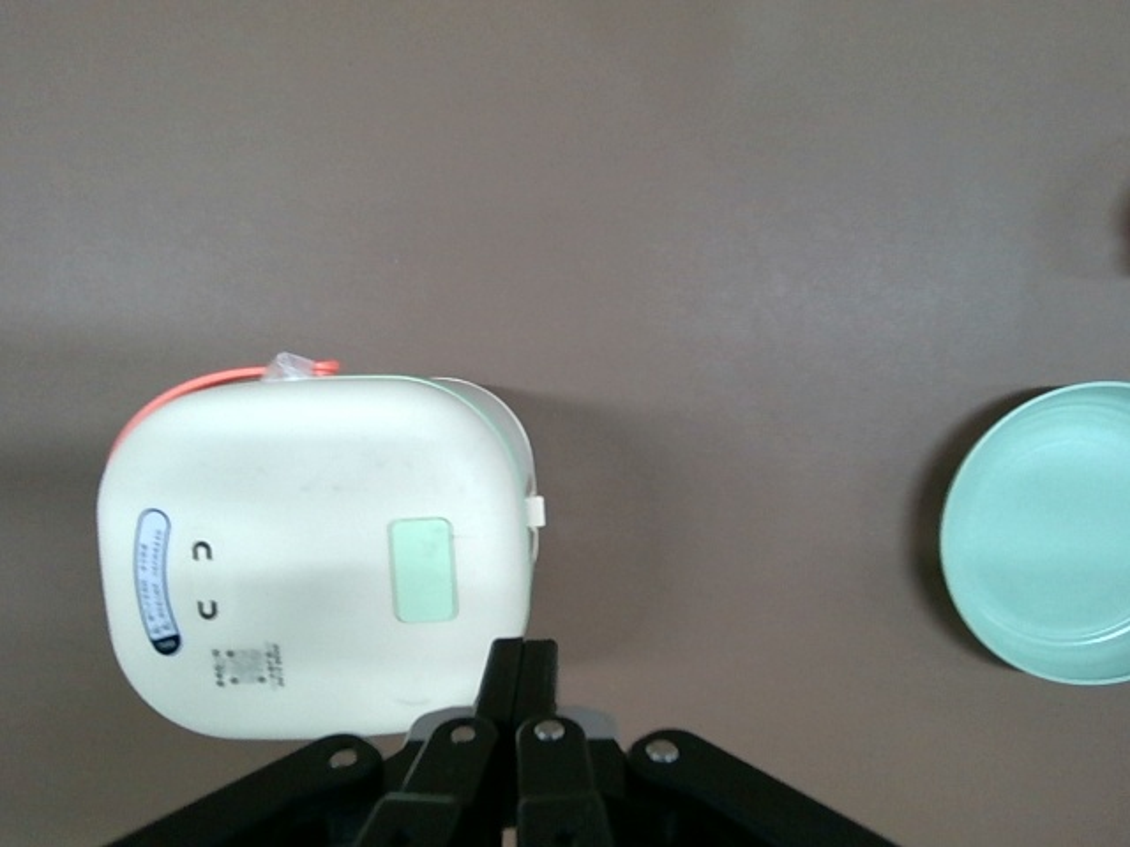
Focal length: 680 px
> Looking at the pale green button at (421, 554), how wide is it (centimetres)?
2.5cm.
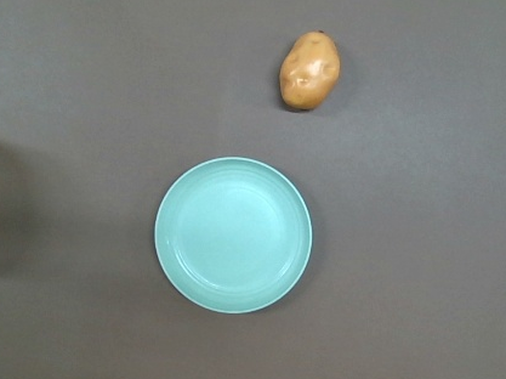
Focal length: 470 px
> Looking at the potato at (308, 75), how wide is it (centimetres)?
6.6cm.
